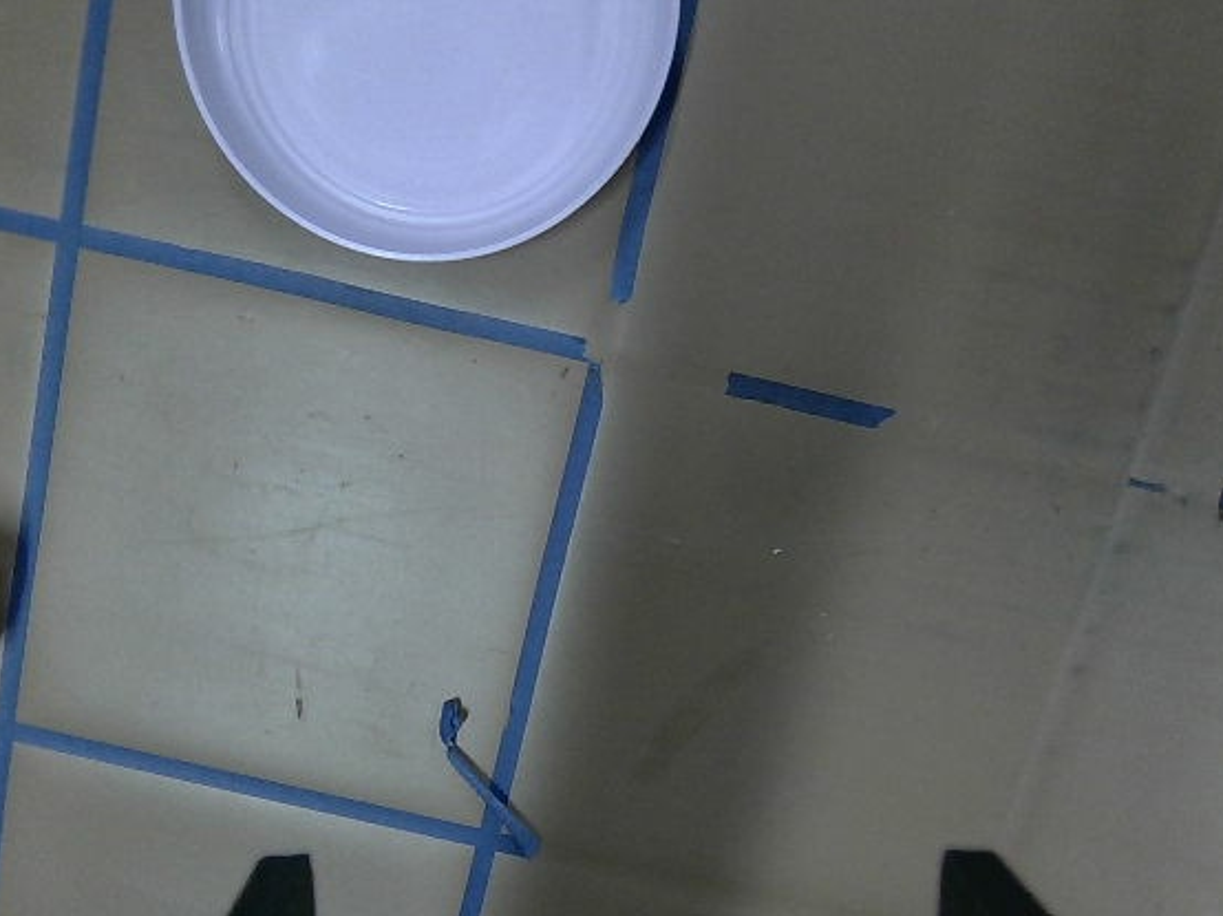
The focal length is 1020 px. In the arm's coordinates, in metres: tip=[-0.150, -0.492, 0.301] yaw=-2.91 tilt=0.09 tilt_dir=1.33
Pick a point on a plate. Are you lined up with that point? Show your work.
Plate: at (427, 111)
Going straight down, the gripper lands at: (609, 497)
Error right in the image ≈ -0.076 m
Error up in the image ≈ 0.166 m
Image right, in the arm's axes = (cos(yaw), sin(yaw)) = (cos(-2.91), sin(-2.91)) = (-0.973, -0.230)
Image up, in the arm's axes = (-sin(yaw), cos(yaw)) = (0.230, -0.973)
Move = error right × image right + error up × image up = -0.076 × (-0.973, -0.230) + 0.166 × (0.230, -0.973) = (0.112, -0.144) m
New position = tip + move = (-0.150, -0.492) + (0.112, -0.144) = (-0.038, -0.636) m
Length of the move = √(0.112² + (-0.144)²) = 0.182 m
Lined up (within 0.02 m)? 0.182 ≥ 0.02, so no
